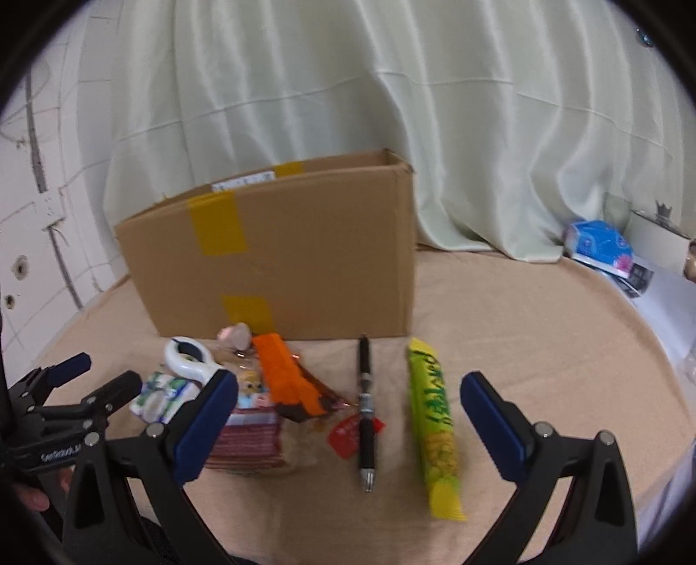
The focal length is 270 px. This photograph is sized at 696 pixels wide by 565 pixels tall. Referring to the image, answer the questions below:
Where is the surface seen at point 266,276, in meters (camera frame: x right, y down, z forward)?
(-0.076, -0.018, 0.235)

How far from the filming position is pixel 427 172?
0.36 meters

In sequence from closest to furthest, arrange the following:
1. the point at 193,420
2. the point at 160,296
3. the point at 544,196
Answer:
the point at 193,420, the point at 160,296, the point at 544,196

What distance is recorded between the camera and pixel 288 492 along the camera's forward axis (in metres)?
0.14

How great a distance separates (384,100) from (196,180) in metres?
0.37

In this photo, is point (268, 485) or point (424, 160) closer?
point (268, 485)

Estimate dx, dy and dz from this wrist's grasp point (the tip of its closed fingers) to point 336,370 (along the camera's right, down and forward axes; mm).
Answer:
(-13, 33, 108)

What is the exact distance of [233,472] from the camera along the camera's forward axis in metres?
0.15

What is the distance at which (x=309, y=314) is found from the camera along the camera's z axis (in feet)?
0.84

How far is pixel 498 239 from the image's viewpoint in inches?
14.86

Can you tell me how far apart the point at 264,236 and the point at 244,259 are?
33mm

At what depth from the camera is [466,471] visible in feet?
0.46

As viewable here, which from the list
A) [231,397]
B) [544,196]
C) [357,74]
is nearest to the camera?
[231,397]

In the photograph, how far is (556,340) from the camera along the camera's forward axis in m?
0.22

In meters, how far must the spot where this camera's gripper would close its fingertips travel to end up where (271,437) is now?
0.07

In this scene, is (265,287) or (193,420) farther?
(265,287)

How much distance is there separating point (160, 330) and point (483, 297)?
430mm

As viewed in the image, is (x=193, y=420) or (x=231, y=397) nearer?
(x=193, y=420)

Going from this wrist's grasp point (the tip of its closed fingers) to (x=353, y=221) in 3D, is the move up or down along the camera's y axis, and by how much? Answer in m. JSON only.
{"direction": "up", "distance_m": 0.094}

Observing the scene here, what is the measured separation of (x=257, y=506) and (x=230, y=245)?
0.700 ft

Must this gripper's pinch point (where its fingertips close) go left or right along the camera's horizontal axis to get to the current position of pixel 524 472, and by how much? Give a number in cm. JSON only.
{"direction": "right", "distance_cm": 5.0}

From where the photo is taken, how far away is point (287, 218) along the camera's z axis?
20.3 centimetres

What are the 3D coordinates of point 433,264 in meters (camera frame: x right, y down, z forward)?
(0.127, -0.047, 0.390)

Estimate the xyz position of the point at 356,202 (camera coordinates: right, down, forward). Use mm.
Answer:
(5, -71, 193)

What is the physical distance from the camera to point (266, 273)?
23.4 centimetres

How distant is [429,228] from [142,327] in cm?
48.3

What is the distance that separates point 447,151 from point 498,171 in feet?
0.28
